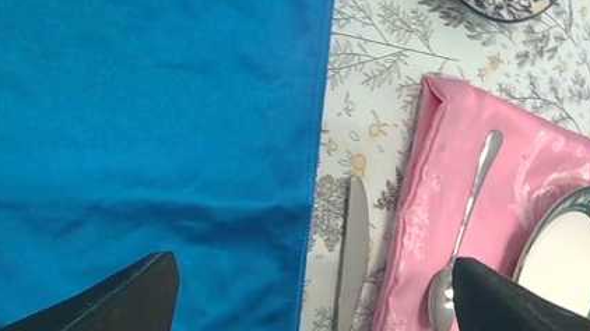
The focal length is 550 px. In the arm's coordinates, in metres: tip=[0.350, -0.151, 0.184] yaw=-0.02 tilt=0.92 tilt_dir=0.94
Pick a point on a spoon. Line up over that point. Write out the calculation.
Spoon: at (442, 309)
Going straight down, the gripper lands at: (121, 194)
Offset right in the picture ≈ 0.232 m
Offset up in the picture ≈ -0.106 m
Picture right, in the arm's axes = (cos(yaw), sin(yaw)) = (cos(-0.02), sin(-0.02)) = (1.000, -0.020)
Picture up, in the arm's axes = (-sin(yaw), cos(yaw)) = (0.020, 1.000)
Move = offset right · picture right + offset up · picture up = 0.232 · (1.000, -0.020) + (-0.106) · (0.020, 1.000) = (0.230, -0.111) m
New position = tip + move = (0.350, -0.151) + (0.230, -0.111) = (0.580, -0.262) m
Distance to move = √(0.230² + (-0.111)²) = 0.255 m
Lined up already (within 0.02 m)? 0.255 ≥ 0.02, so no
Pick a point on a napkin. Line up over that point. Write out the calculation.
Napkin: at (544, 161)
Going straight down, the gripper lands at: (121, 194)
Offset right in the picture ≈ 0.355 m
Offset up in the picture ≈ 0.001 m
Picture right, in the arm's axes = (cos(yaw), sin(yaw)) = (cos(-0.02), sin(-0.02)) = (1.000, -0.020)
Picture up, in the arm's axes = (-sin(yaw), cos(yaw)) = (0.020, 1.000)
Move = offset right · picture right + offset up · picture up = 0.355 · (1.000, -0.020) + 0.001 · (0.020, 1.000) = (0.355, -0.006) m
New position = tip + move = (0.350, -0.151) + (0.355, -0.006) = (0.705, -0.157) m
Distance to move = √(0.355² + (-0.006)²) = 0.355 m
Lined up already (within 0.02 m)? 0.355 ≥ 0.02, so no
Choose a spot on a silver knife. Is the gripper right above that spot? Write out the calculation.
Silver knife: at (354, 245)
Going straight down, the gripper lands at: (121, 194)
Offset right in the picture ≈ 0.155 m
Offset up in the picture ≈ -0.048 m
Picture right, in the arm's axes = (cos(yaw), sin(yaw)) = (cos(-0.02), sin(-0.02)) = (1.000, -0.020)
Picture up, in the arm's axes = (-sin(yaw), cos(yaw)) = (0.020, 1.000)
Move = offset right · picture right + offset up · picture up = 0.155 · (1.000, -0.020) + (-0.048) · (0.020, 1.000) = (0.154, -0.051) m
New position = tip + move = (0.350, -0.151) + (0.154, -0.051) = (0.504, -0.202) m
Distance to move = √(0.154² + (-0.051)²) = 0.162 m
Lined up (within 0.02 m)? 0.162 ≥ 0.02, so no
